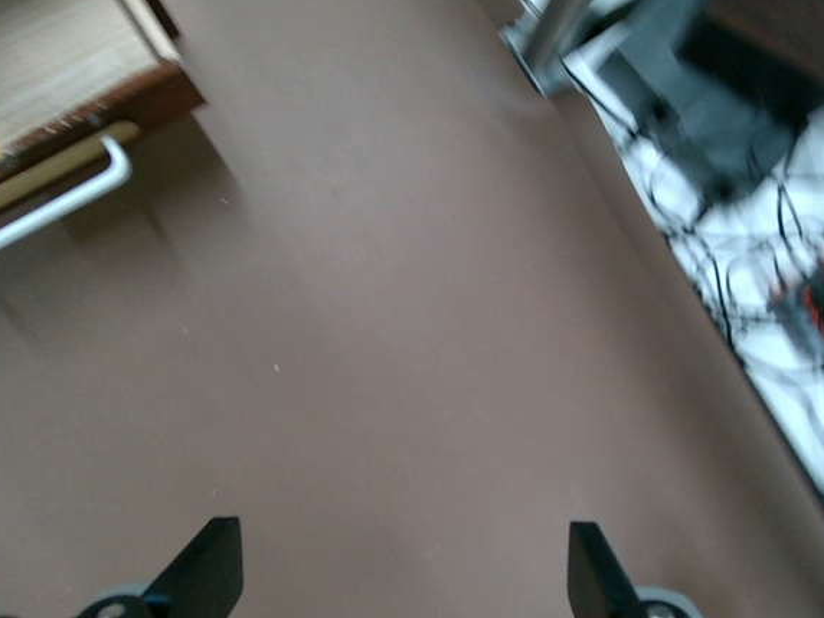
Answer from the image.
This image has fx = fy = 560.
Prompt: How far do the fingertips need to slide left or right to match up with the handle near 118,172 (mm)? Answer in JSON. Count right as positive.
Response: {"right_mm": -254}

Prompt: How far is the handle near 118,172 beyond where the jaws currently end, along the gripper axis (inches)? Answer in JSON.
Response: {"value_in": 12.2}

